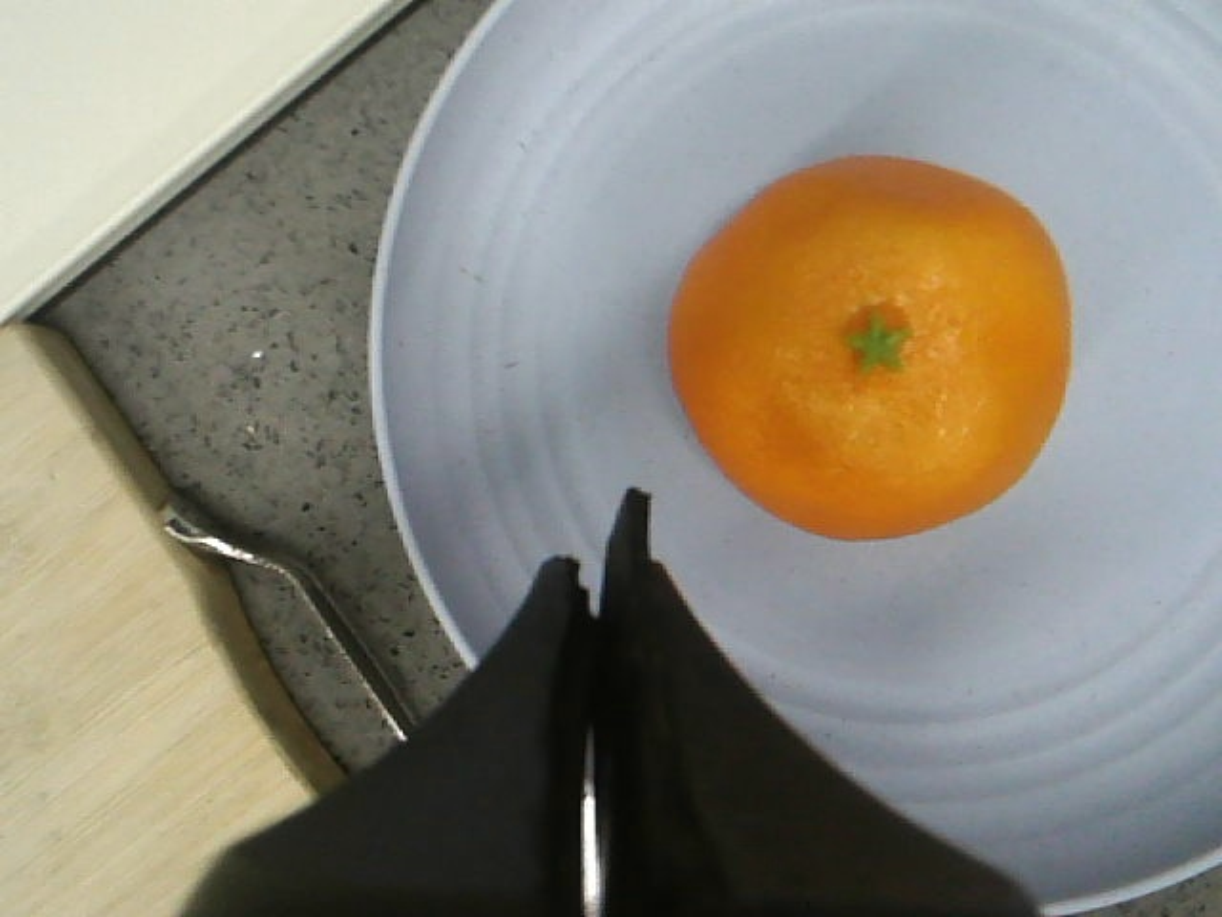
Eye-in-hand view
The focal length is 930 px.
Operator: Quick one: is the orange under 30 mm wide? Yes or no?
Robot: no
Operator: The orange is how far from the camera? Tell me briefly.
Robot: From the viewpoint of this photo, the orange is 160 mm away.
